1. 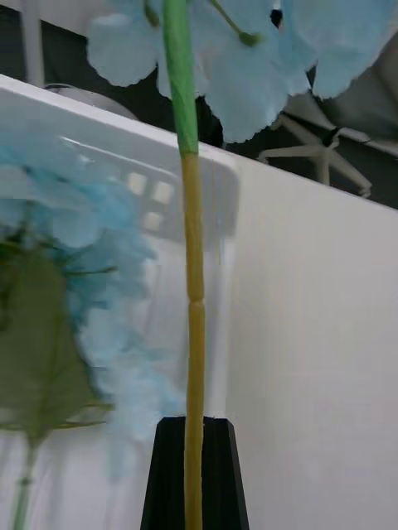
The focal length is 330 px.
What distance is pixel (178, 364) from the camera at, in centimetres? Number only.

29.0

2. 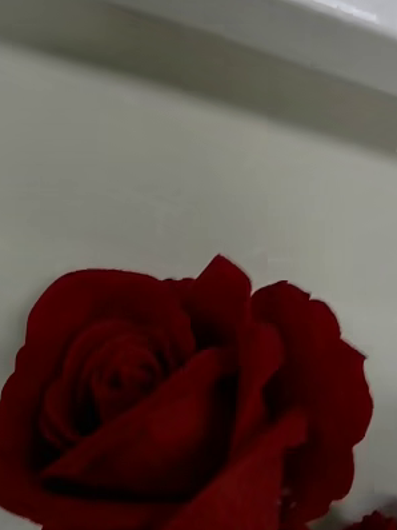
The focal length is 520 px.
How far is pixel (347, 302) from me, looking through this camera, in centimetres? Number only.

17.0

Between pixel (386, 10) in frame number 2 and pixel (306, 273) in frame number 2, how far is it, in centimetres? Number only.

7.6

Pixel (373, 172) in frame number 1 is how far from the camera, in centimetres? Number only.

196.0

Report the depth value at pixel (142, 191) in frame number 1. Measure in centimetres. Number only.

29.8

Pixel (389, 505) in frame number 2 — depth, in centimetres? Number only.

18.6

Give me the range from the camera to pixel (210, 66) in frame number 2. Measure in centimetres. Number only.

14.9

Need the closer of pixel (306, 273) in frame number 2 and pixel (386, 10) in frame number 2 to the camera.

pixel (386, 10) in frame number 2

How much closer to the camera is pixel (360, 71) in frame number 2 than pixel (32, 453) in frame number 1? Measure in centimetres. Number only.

8.6

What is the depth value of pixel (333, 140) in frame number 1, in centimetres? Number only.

170.0

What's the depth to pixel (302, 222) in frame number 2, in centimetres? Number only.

16.3

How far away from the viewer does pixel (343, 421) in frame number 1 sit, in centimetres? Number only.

32.4

